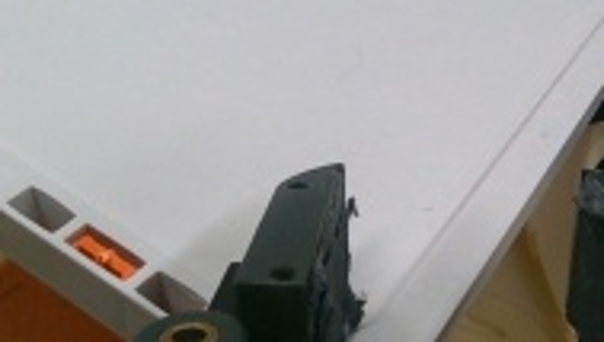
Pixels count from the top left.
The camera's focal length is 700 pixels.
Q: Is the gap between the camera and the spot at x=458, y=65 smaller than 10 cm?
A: No.
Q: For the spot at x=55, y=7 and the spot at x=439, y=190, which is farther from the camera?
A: The spot at x=55, y=7.
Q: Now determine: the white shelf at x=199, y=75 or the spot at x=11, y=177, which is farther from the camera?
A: The white shelf at x=199, y=75.
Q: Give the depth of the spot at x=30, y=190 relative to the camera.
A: About 10.3 cm.
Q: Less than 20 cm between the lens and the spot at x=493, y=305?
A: No.
